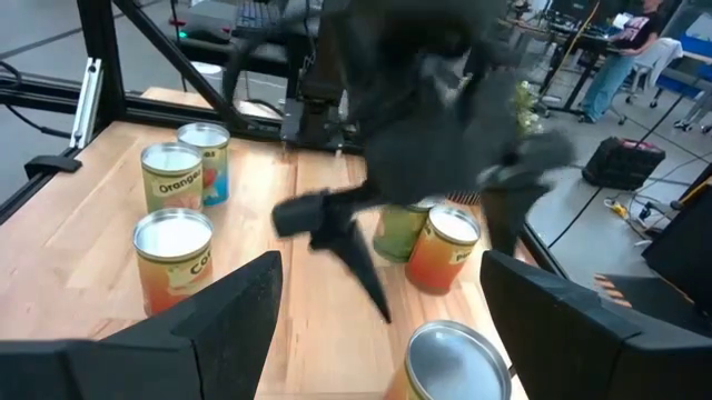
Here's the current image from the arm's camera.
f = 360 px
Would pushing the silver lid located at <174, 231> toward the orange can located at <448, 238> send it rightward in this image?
yes
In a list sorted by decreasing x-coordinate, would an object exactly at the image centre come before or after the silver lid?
before
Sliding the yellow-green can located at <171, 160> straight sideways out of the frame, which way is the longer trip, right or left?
right
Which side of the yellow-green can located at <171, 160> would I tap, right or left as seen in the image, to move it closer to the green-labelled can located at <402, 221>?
left
